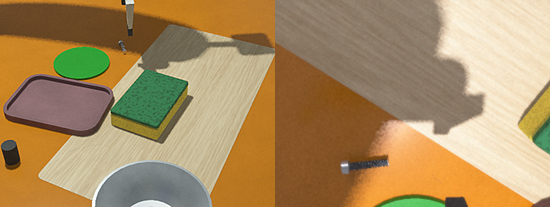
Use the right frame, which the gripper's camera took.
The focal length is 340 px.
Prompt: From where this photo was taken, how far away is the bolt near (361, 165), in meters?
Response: 0.235 meters

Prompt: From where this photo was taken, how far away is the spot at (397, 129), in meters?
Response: 0.235 meters

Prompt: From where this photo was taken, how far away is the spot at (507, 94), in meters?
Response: 0.234 meters

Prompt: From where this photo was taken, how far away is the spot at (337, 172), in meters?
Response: 0.241 meters

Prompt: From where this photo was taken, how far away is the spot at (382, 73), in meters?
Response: 0.221 meters

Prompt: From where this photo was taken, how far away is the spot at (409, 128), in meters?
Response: 0.236 meters

